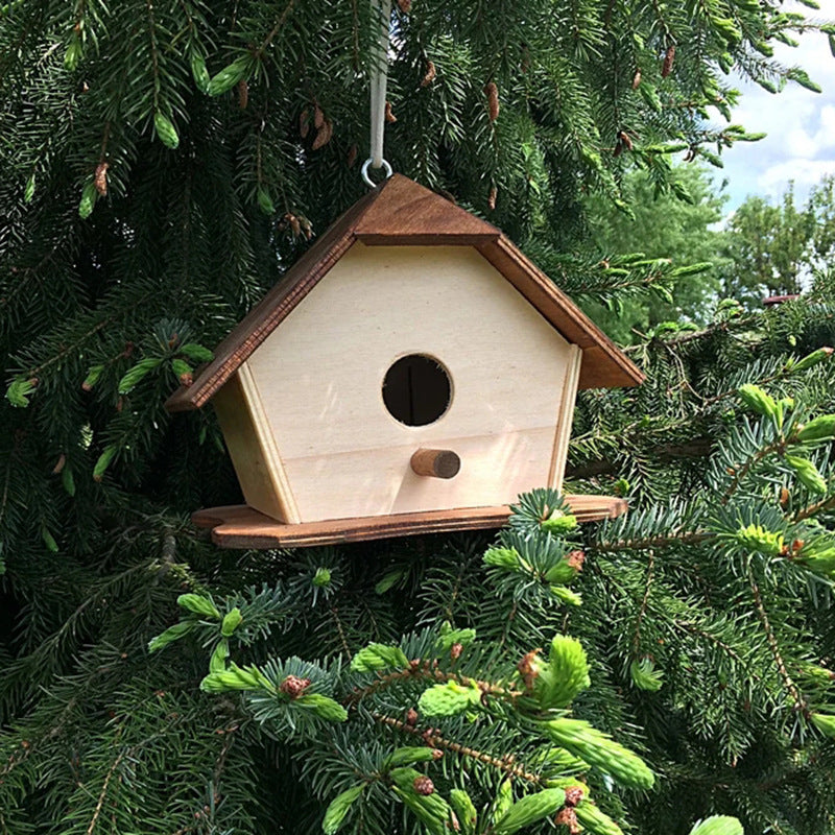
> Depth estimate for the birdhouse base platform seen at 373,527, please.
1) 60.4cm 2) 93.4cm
1
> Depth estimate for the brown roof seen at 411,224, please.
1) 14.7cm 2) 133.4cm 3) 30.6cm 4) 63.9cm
4
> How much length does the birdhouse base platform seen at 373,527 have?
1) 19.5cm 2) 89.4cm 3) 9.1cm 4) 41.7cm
1
